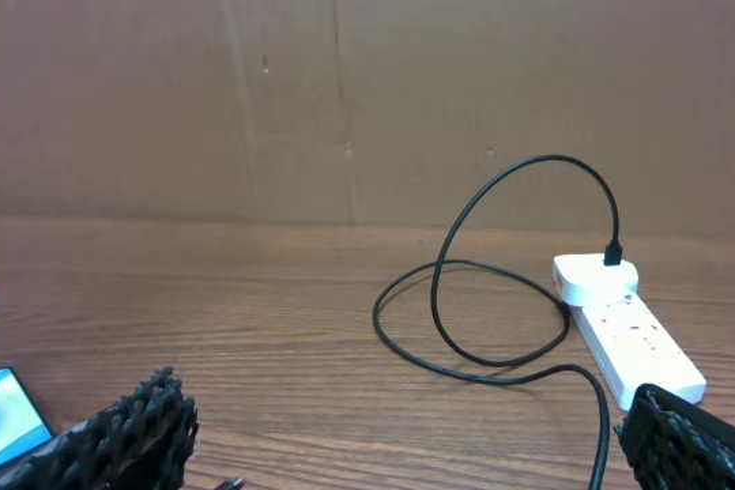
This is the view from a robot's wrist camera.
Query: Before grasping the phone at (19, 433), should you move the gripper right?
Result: no
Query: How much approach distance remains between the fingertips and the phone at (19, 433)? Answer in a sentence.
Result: Depth-wise, along the approach, the phone at (19, 433) lies in front of the fingers by 150 mm.
